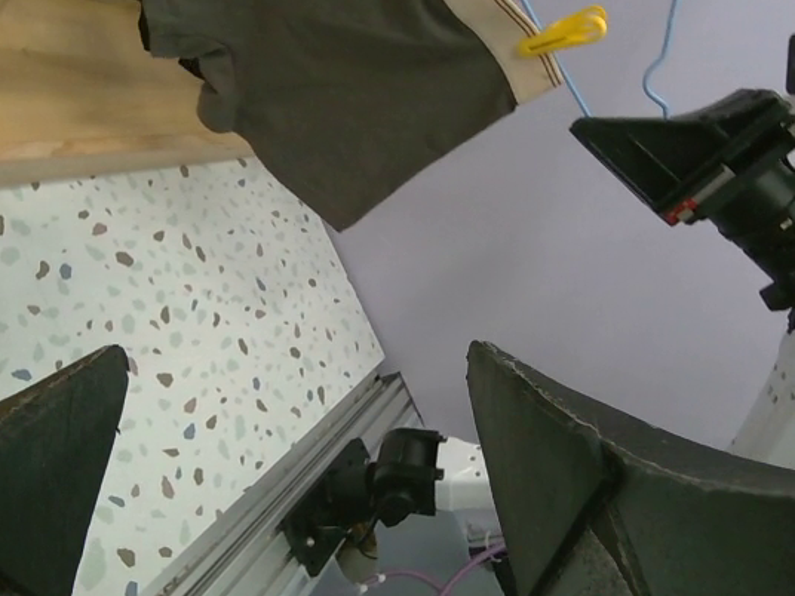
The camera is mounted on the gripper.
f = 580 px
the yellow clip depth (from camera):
36.6 centimeters
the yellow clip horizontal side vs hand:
right
